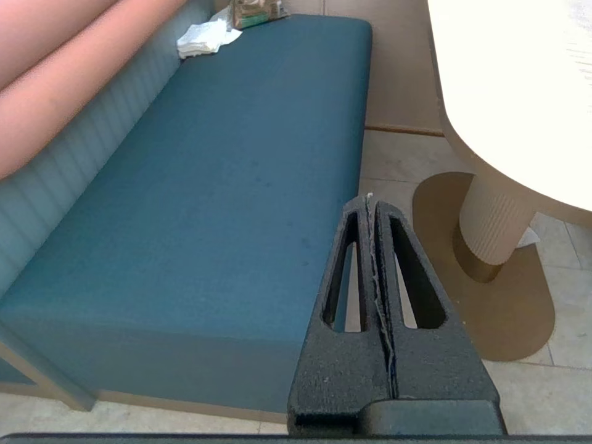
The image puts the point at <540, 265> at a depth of 113.3 cm.
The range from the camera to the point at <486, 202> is 96.6 cm.
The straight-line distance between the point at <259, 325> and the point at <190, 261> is 16.2 cm.
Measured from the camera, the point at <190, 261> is 64.7 cm away.
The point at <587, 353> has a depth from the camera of 97.8 cm.
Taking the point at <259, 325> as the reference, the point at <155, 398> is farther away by 31.3 cm.
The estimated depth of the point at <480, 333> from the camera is 100.1 cm.
